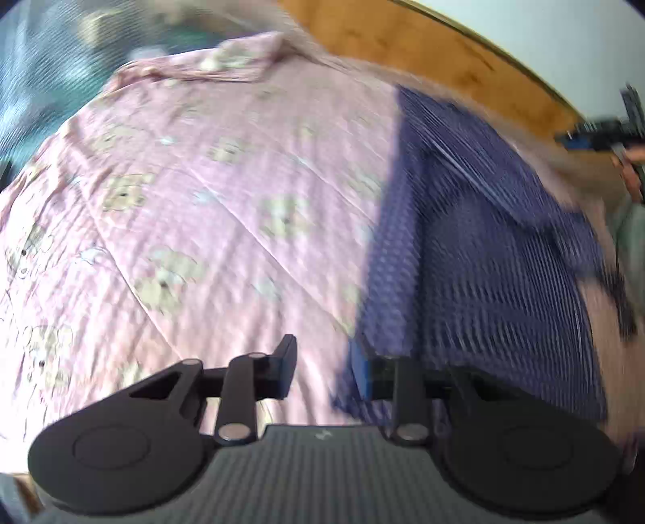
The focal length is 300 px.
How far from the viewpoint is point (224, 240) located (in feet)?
0.941

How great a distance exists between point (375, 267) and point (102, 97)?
56.2 cm

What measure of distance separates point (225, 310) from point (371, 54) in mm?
655

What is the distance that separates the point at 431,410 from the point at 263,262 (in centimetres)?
23.7

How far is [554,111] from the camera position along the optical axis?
1.808 feet

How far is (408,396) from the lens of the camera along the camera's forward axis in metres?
0.073

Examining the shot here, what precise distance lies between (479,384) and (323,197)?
30.4 centimetres

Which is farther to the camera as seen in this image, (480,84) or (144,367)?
(480,84)

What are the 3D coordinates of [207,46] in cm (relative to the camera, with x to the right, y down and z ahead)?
(-25.3, -49.1, 47.4)

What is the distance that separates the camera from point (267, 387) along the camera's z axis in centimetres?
8.8

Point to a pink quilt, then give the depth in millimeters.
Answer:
(210, 225), 291 millimeters

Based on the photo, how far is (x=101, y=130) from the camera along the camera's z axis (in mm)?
323

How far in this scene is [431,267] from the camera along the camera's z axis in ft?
1.129

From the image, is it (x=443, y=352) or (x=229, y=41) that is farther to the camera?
(x=229, y=41)

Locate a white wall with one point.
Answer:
(564, 35)

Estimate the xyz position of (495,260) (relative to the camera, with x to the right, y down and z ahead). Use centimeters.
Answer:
(25.4, -1.9, 39.1)

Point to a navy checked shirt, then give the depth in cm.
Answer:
(484,257), 38.6 cm

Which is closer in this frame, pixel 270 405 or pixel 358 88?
pixel 270 405

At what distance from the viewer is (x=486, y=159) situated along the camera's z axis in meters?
0.552

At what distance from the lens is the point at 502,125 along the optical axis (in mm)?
637
